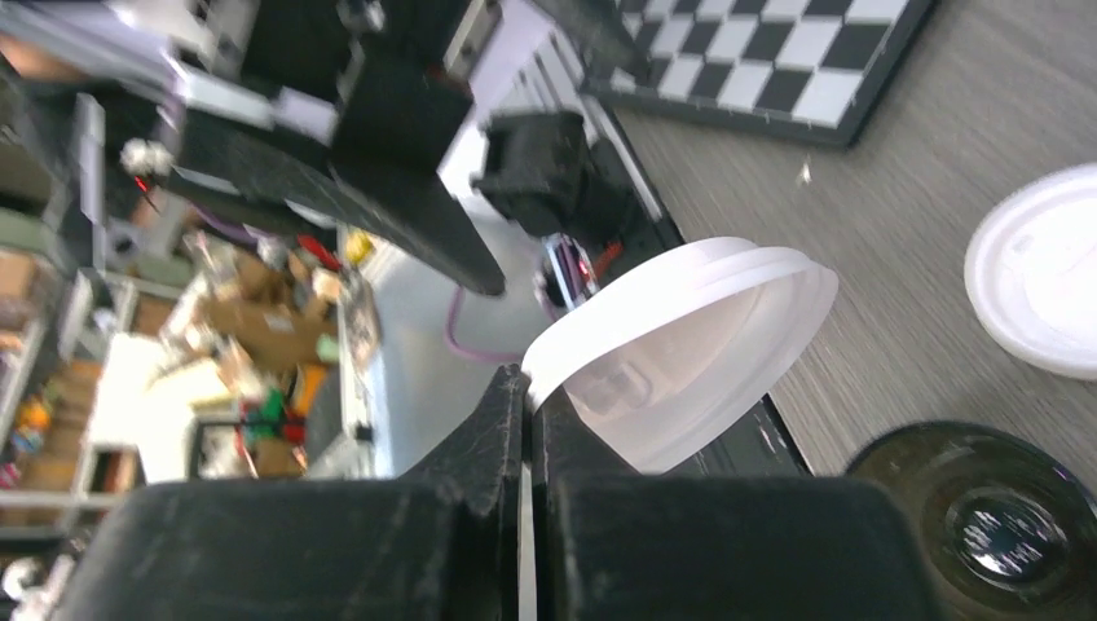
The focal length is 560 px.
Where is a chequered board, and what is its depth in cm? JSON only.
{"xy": [775, 67], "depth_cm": 41.2}
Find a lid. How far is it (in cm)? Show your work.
Position in the image: (1030, 265)
Edge pixels: (1031, 185), (1031, 362)
Span in pixels = 362 - 185 = 177 px
Actual span ~ 8.3 cm
Distance = focal length * actual span / span in pixels = 560 * 8.3 / 177 = 26.3 cm
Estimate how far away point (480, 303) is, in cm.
66.1
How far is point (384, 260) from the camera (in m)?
0.893
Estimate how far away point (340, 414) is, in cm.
92.3
